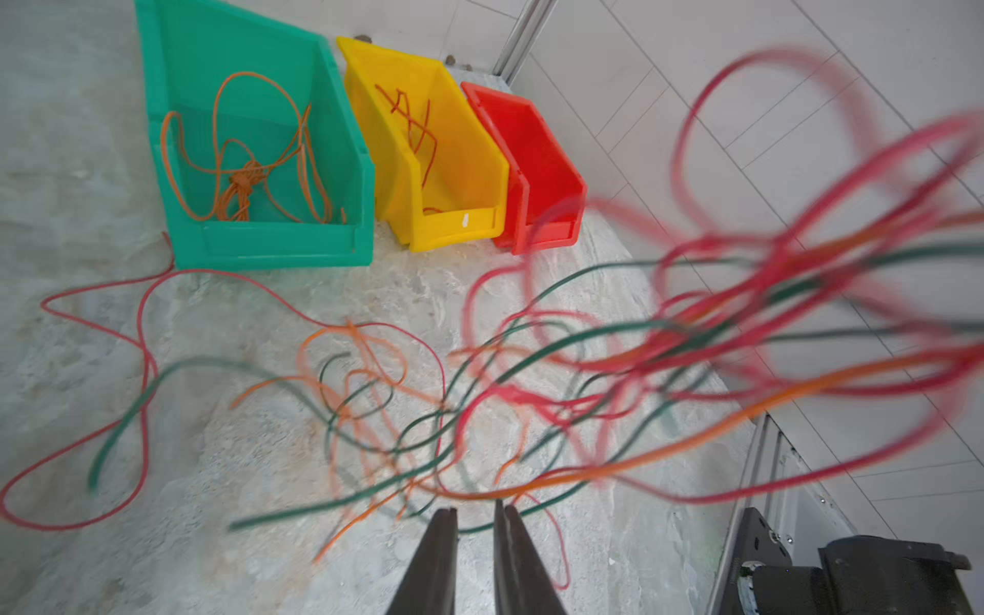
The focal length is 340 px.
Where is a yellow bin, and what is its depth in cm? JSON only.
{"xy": [387, 75], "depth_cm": 33.5}
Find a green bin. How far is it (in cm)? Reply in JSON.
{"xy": [203, 39], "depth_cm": 24.9}
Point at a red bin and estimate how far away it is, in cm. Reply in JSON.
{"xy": [545, 178], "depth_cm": 43.7}
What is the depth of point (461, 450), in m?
0.27
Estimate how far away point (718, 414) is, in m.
0.48
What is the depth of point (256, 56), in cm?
26.9
